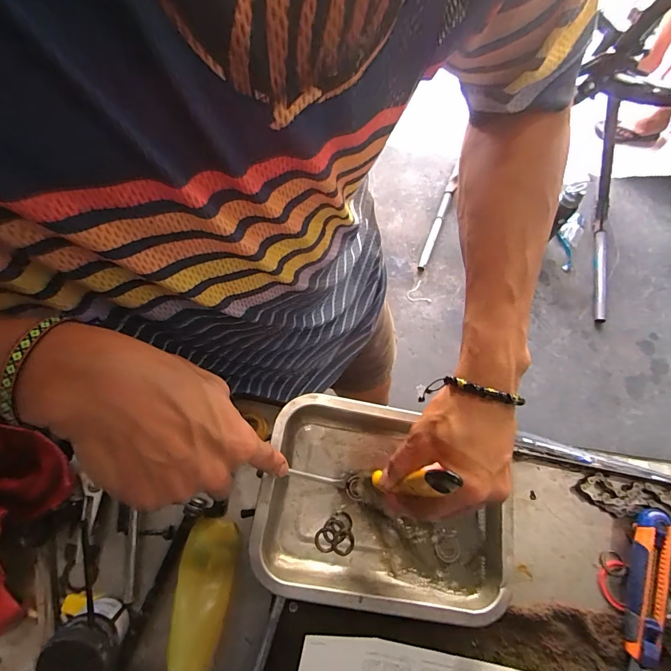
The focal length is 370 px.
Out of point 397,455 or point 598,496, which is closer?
point 397,455

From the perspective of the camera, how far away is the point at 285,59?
0.550 feet

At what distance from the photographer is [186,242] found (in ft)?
0.75

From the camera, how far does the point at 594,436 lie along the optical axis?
1432 mm

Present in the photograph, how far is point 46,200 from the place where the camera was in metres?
0.17

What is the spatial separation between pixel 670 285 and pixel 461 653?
188.2cm

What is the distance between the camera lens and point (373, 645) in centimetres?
34.9

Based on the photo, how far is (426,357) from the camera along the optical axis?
1453mm

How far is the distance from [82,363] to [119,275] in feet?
0.24

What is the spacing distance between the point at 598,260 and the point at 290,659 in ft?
6.10

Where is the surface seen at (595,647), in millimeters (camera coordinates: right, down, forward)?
(259, 312, 365)

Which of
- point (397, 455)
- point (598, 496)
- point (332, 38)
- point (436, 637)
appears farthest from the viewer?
point (598, 496)

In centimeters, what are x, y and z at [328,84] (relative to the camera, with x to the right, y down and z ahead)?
(-0.4, -12.3, 18.8)

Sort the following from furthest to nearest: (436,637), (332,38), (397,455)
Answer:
(436,637) > (397,455) > (332,38)

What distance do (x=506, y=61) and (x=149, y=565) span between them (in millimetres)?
543

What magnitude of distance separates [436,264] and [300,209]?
145.6 centimetres

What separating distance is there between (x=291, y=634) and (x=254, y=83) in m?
0.45

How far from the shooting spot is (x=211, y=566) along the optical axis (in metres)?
0.37

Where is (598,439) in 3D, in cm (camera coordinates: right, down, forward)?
(99.9, 40.0, 142.4)

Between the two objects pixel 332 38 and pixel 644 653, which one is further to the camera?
pixel 644 653

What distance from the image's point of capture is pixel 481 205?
323 mm

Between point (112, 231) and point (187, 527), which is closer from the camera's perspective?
point (112, 231)

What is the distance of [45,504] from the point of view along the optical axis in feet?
1.22
